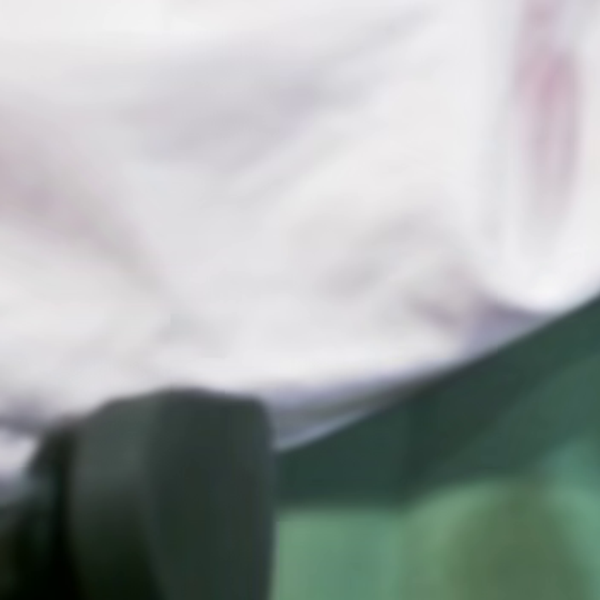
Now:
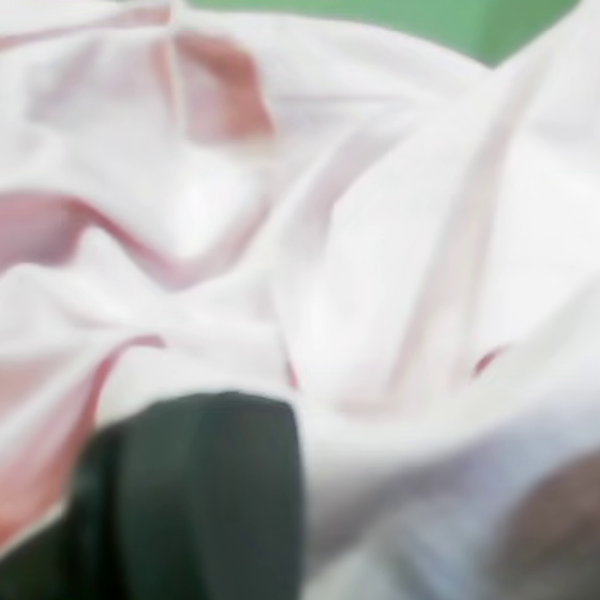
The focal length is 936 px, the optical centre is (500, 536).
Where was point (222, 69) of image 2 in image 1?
out of view
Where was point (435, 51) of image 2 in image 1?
out of view
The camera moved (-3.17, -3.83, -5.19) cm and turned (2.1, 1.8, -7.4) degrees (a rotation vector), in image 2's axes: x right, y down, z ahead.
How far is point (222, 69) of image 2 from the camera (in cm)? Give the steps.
Same point in image 1: out of view, so can't triangulate
Depth by eye ≈ 26.8 cm
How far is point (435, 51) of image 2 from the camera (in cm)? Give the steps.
Same point in image 1: out of view, so can't triangulate
Depth by eye ≈ 27.8 cm
